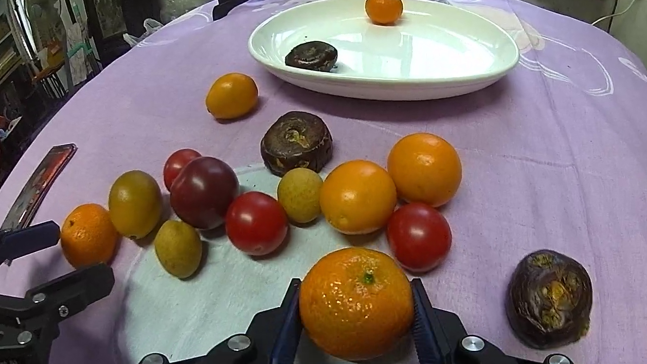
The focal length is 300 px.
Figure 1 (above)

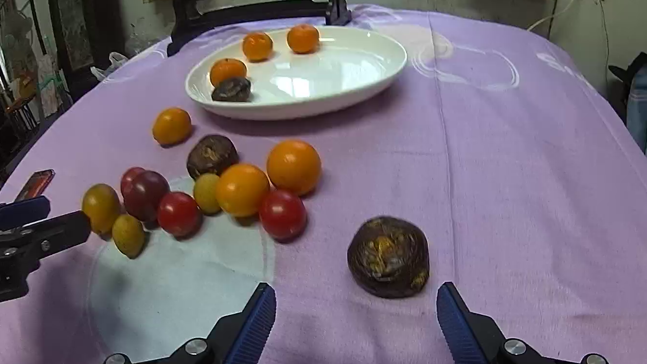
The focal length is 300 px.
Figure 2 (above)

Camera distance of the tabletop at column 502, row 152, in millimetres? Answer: roughly 234 mm
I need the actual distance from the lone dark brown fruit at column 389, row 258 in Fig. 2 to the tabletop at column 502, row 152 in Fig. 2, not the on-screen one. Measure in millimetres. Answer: roughly 156 mm
